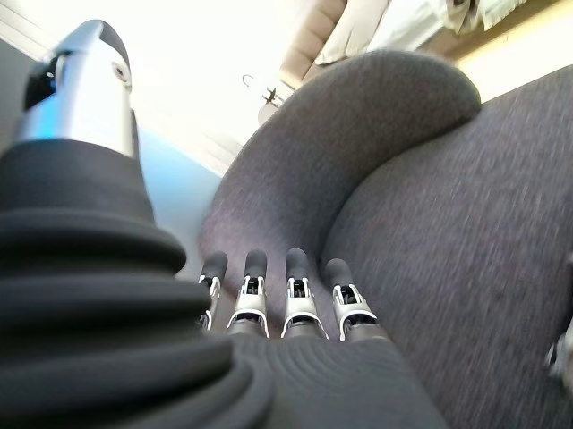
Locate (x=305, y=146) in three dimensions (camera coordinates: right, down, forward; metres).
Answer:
(0.125, -0.171, 0.903)

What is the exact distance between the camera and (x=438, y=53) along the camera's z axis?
1345 mm

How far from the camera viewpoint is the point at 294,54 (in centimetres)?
212.3

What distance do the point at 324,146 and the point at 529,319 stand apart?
647 millimetres

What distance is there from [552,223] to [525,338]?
153mm

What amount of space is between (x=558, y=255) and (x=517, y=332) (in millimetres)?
112

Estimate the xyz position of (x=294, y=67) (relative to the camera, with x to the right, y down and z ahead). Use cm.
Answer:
(20.3, -99.1, 212.0)

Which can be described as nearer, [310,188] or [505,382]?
[505,382]

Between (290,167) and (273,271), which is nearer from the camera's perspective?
(273,271)

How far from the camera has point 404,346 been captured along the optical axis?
430 mm

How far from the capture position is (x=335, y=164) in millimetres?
899

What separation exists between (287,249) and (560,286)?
1.696 ft

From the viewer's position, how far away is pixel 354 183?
2.965ft

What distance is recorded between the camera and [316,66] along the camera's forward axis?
2.14 meters

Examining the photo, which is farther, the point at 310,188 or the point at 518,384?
the point at 310,188

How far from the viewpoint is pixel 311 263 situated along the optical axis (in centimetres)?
79.0

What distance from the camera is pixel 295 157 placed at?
914 mm
